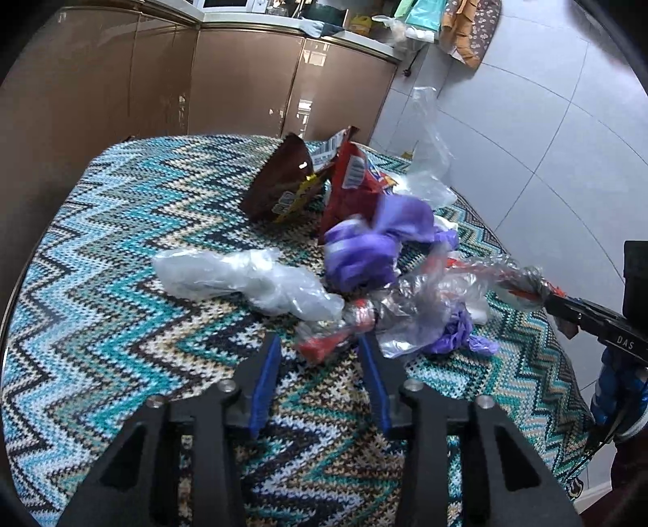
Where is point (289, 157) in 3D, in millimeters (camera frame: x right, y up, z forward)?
(-22, 79, 156)

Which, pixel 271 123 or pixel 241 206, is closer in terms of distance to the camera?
pixel 241 206

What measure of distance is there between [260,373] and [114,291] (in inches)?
4.89

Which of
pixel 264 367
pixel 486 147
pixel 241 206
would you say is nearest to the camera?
pixel 264 367

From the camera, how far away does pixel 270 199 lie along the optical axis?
0.174m

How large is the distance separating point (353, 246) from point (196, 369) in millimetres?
113

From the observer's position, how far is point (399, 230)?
6.05 inches

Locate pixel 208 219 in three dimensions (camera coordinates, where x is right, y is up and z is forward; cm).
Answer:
(-9.5, 4.6, 19.1)

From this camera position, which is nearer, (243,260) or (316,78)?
(243,260)

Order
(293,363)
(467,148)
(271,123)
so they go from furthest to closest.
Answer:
1. (271,123)
2. (467,148)
3. (293,363)

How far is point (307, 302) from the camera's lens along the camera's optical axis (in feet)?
0.414

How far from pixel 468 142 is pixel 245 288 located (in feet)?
3.273

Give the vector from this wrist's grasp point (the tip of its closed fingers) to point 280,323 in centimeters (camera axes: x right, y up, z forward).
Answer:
(-2.5, 0.4, 1.8)

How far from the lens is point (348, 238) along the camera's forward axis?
15.0 centimetres

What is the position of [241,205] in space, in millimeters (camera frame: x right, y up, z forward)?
(-62, 53, 182)

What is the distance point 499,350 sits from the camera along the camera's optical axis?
18.0cm

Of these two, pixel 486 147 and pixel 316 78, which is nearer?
pixel 486 147

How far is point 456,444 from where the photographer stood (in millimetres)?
116

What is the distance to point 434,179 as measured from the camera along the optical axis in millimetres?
234

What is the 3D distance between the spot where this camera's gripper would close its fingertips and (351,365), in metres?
0.030

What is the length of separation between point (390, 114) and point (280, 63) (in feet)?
1.845

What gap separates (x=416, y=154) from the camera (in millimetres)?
236

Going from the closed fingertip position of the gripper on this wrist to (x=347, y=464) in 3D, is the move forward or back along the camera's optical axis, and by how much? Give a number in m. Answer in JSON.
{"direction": "back", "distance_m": 0.029}

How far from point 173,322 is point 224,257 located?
5.1cm

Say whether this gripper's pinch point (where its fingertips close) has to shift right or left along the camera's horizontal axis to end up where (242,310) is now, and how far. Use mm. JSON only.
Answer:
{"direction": "left", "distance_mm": 48}

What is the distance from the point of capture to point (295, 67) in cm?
78.7

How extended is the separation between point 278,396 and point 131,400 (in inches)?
3.24
